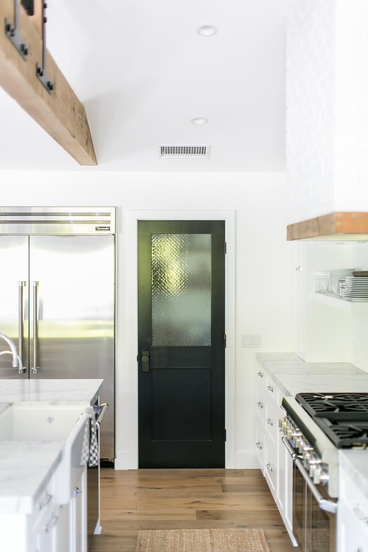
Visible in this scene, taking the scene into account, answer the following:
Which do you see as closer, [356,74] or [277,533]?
[356,74]

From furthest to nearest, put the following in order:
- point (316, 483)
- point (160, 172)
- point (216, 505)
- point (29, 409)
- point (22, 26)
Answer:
point (160, 172) → point (216, 505) → point (29, 409) → point (316, 483) → point (22, 26)

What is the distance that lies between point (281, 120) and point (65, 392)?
81.9 inches

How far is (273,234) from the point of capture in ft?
11.8

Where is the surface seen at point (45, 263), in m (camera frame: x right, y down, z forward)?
(-1.14, -0.10, 3.48)

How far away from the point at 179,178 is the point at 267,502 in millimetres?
2565

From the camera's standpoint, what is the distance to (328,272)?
3.07 m

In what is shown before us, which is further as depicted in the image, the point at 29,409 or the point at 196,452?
the point at 196,452

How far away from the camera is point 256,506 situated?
298 centimetres

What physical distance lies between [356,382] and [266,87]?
1.85 m

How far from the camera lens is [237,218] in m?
3.58

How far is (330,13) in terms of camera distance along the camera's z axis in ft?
5.08

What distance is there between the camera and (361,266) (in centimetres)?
304

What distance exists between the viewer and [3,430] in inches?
87.7

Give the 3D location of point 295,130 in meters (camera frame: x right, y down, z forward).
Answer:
(0.53, -0.69, 2.03)

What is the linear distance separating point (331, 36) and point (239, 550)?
267 centimetres

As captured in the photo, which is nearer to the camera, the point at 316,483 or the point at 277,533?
the point at 316,483

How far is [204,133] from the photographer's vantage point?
2.78 m

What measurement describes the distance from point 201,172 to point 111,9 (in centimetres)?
192

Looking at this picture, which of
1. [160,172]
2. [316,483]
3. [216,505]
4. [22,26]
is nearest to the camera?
[22,26]

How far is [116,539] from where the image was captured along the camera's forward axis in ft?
8.64

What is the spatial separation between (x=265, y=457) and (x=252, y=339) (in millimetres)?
922

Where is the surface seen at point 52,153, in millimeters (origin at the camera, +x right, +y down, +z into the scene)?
(-948, -883, 3055)
